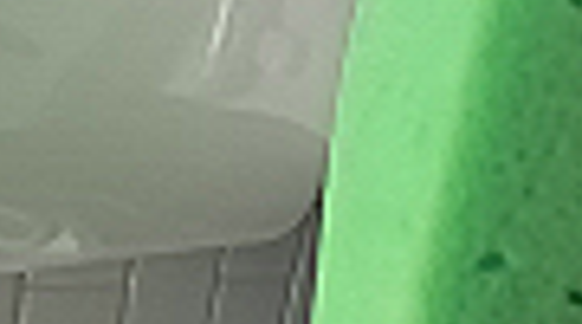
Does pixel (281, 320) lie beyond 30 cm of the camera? yes
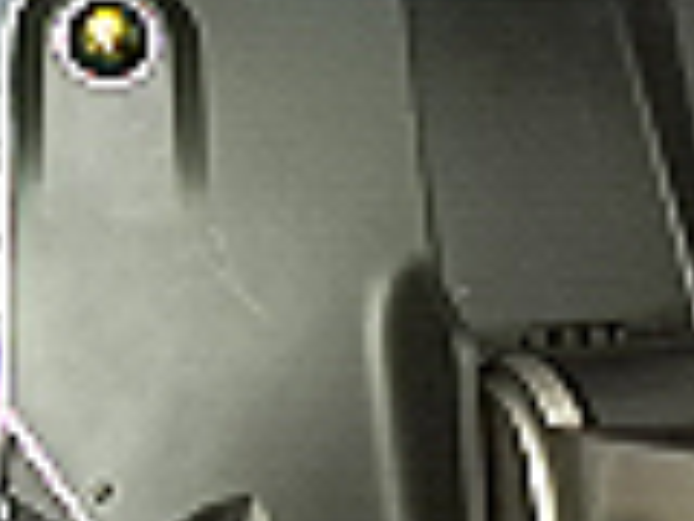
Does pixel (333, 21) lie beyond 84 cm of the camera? no
